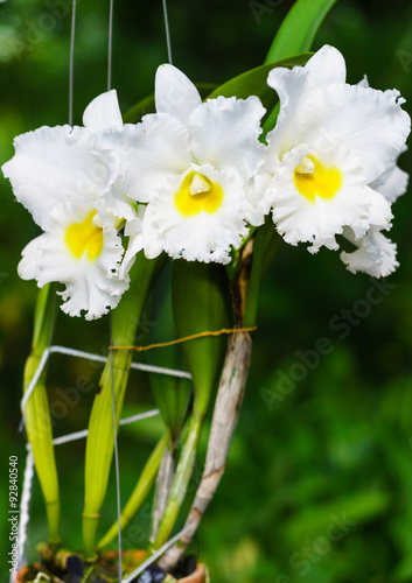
Find the distance between the white orchid flower at pixel [332, 153] and the camera. Tell me briefly.
Somewhere near 640 mm.
What is the depth value of the green stem at pixel [104, 400]? Tell me briefly.
720 mm.
Could you estimate how far the surface at [49, 231] is from the camera? Tell me briefly.
647 mm from the camera.
Report the point-to-point distance between the green stem at pixel [104, 400] and the white orchid flower at pixel [332, 153]. Tell me briefly.
Somewhere around 240 mm.
Give an estimate of the distance between the surface at [130, 188] and the surface at [118, 159]. Tell me briefly.
Roughly 22 mm.
